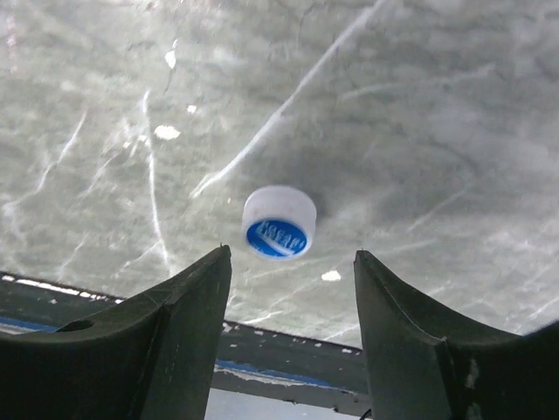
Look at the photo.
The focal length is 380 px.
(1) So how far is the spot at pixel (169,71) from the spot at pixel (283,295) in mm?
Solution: approximately 134 millimeters
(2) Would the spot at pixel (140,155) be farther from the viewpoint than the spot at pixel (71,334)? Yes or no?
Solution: yes
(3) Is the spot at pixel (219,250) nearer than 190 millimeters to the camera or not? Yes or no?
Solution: yes
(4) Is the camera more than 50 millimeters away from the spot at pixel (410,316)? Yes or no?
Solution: yes
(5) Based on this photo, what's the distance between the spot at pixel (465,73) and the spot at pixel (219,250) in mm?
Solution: approximately 100 millimeters
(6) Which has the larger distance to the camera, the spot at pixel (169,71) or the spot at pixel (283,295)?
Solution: the spot at pixel (283,295)
